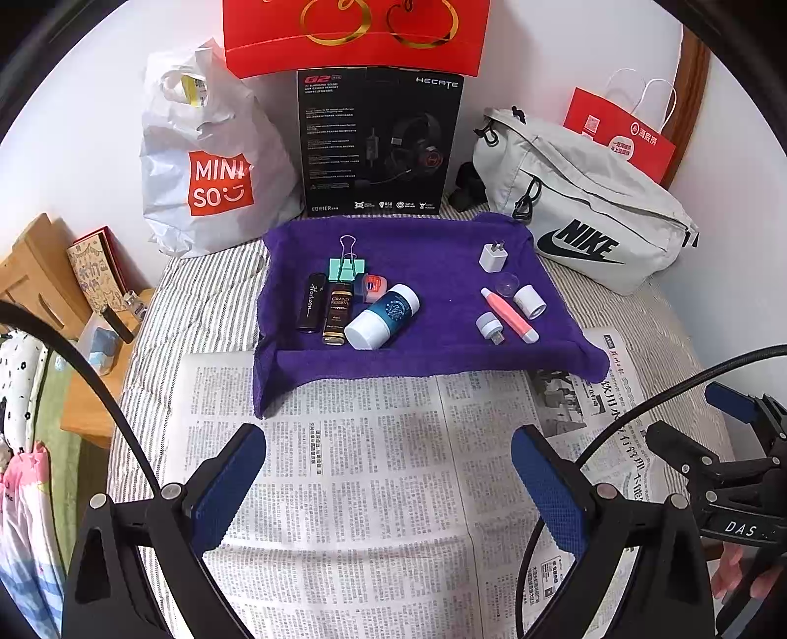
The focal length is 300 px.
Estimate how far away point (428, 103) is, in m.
0.297
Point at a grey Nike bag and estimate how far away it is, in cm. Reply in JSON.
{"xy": [586, 221], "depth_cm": 32.8}
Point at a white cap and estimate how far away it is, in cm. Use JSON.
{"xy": [529, 301], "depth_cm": 31.9}
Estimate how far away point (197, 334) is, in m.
0.301
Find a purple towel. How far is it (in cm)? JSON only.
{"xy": [433, 256], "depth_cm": 38.4}
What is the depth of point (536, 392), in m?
0.286
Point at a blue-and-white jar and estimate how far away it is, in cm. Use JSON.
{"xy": [382, 317], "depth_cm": 27.8}
